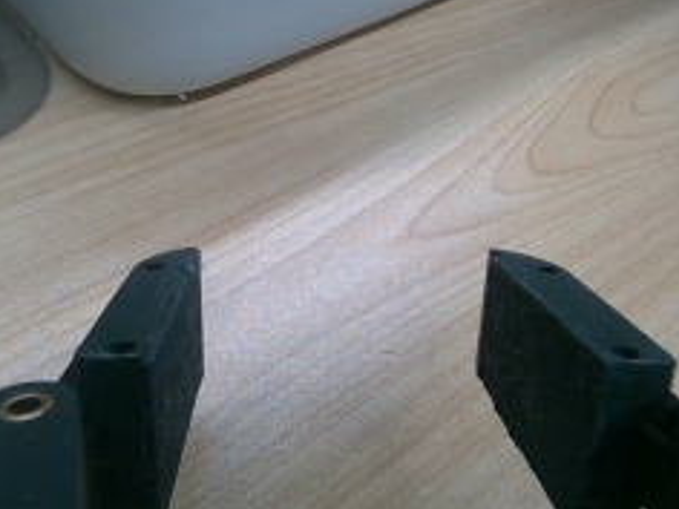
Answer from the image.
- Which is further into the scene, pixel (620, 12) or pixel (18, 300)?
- Pixel (620, 12)
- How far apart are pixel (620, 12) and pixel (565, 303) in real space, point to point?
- 199 mm
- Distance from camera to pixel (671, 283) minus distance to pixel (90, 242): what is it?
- 27 mm
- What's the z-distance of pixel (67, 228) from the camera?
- 133 mm
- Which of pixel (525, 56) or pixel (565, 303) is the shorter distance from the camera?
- Pixel (565, 303)
